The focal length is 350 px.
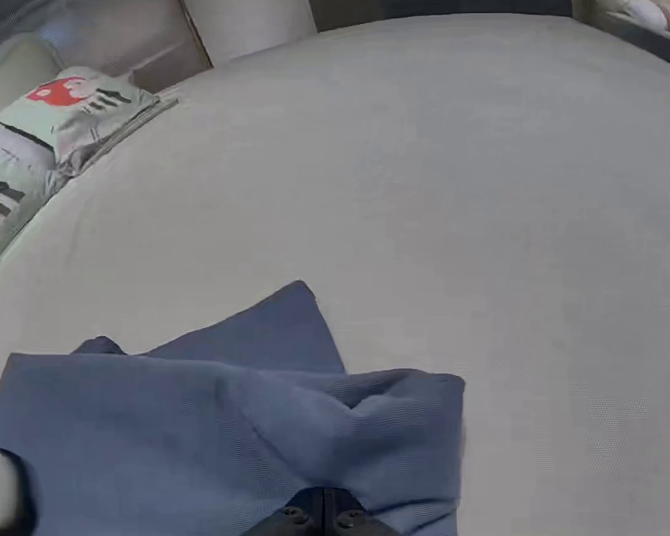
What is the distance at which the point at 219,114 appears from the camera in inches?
20.47

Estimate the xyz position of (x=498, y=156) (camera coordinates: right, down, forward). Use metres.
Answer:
(0.117, -0.086, 0.232)

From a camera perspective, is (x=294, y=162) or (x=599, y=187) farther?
(x=294, y=162)

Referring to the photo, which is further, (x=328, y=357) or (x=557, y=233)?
(x=557, y=233)

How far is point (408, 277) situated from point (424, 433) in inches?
3.27

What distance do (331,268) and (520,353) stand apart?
0.343 ft

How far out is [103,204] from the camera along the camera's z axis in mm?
410

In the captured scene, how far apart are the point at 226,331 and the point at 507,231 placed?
15.9cm

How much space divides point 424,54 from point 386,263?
1.620 ft

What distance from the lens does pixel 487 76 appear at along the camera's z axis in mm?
374

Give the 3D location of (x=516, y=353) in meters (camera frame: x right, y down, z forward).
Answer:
(0.075, 0.032, 0.128)

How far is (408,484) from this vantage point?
0.314 ft

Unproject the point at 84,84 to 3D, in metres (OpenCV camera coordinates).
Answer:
(-0.796, -0.650, 0.865)

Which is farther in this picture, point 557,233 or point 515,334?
point 557,233

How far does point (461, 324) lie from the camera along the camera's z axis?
0.144 meters

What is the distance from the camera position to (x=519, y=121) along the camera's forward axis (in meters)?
0.270

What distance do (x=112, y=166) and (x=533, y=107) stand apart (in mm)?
652

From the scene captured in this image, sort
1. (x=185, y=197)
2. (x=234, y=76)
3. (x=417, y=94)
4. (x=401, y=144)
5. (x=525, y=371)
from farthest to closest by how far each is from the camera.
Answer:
(x=234, y=76) > (x=417, y=94) > (x=185, y=197) > (x=401, y=144) > (x=525, y=371)

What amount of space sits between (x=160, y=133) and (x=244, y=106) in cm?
19.5

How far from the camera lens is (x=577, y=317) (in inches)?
5.16

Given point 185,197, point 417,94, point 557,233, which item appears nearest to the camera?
point 557,233

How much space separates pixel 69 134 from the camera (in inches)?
28.94

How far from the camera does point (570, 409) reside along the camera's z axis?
0.347 ft
